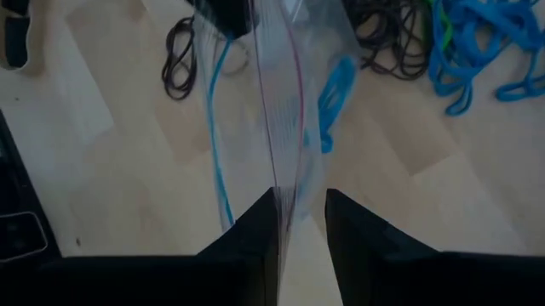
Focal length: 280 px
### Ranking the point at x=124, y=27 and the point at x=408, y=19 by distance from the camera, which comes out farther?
Probably the point at x=124, y=27.

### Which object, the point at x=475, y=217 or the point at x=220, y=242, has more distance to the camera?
The point at x=475, y=217 is farther.

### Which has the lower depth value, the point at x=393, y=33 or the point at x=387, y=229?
The point at x=387, y=229 is in front.

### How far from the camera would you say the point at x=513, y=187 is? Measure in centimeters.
That's 20.9 cm.

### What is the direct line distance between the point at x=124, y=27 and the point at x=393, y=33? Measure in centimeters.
I get 26.0 cm.

